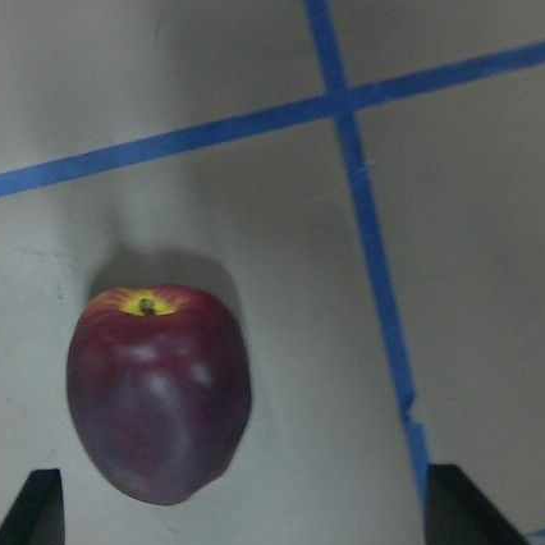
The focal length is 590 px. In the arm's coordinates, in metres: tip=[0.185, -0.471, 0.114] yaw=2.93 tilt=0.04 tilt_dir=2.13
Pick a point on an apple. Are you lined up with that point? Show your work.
Apple: at (159, 394)
Where the gripper would land: (221, 388)
Offset right in the picture ≈ -0.024 m
Offset up in the picture ≈ -0.001 m
Picture right, in the arm's axes = (cos(yaw), sin(yaw)) = (cos(2.93), sin(2.93)) = (-0.978, 0.210)
Picture up, in the arm's axes = (-sin(yaw), cos(yaw)) = (-0.210, -0.978)
Move = offset right * picture right + offset up * picture up = -0.024 * (-0.978, 0.210) + (-0.001) * (-0.210, -0.978) = (0.024, -0.004) m
Target = tip + move = (0.185, -0.471) + (0.024, -0.004) = (0.209, -0.475) m
Distance to move = sqrt(0.024^2 + (-0.004)^2) = 0.024 m
Lined up (within 0.02 m)? 0.024 >= 0.02, so no
